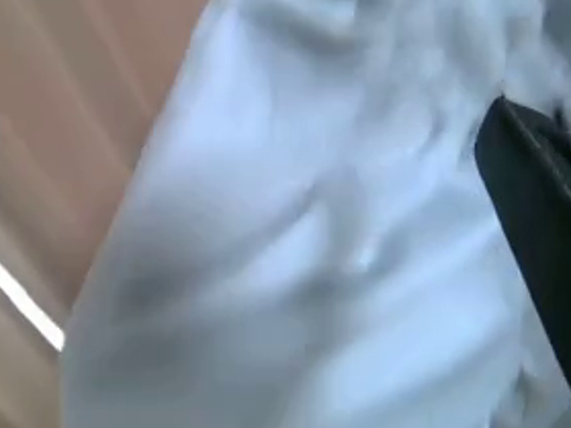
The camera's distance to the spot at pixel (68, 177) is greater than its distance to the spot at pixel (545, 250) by 0.622 metres.
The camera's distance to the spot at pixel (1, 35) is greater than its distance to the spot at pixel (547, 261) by 0.484 metres.
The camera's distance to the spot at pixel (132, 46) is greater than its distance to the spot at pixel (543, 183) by 0.607 metres.
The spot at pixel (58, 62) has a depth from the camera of 0.702 metres.
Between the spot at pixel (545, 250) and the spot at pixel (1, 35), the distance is 0.623 metres.
